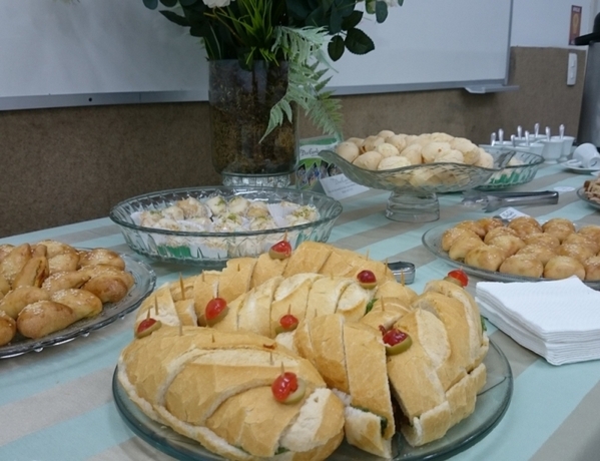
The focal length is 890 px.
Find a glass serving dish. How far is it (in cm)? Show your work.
Position in the image: (219, 241)
Opposite edges: (121, 231), (336, 218)
Size in pixels = √((336 - 121)² + (231 - 218)²) = 215 px
Actual size ≈ 27.0 cm
Distance = focal length × actual size / size in pixels = 890 × 27.0 / 215 = 111.8 cm
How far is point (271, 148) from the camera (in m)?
1.372
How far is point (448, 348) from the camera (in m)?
0.831
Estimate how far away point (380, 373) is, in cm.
79.8
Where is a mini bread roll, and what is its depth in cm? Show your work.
Position in the image: (522, 266)
Opposite edges: (500, 265), (543, 268)
Size in pixels = √((543 - 500)² + (268 - 265)²) = 43 px
Actual size ≈ 5.3 cm
Distance = focal length × actual size / size in pixels = 890 × 5.3 / 43 = 109.7 cm
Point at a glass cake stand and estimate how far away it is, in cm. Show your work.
Position in the image: (415, 184)
Opposite edges: (319, 154), (497, 170)
Size in pixels = √((497 - 319)² + (170 - 154)²) = 179 px
Actual size ≈ 27.2 cm
Distance = focal length × actual size / size in pixels = 890 × 27.2 / 179 = 135.2 cm
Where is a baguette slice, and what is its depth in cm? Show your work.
Position in the image: (454, 334)
Opposite edges: (438, 293), (461, 378)
Size in pixels = √((461 - 438)² + (378 - 293)²) = 88 px
Actual size ≈ 8.4 cm
Distance = focal length × actual size / size in pixels = 890 × 8.4 / 88 = 85.0 cm
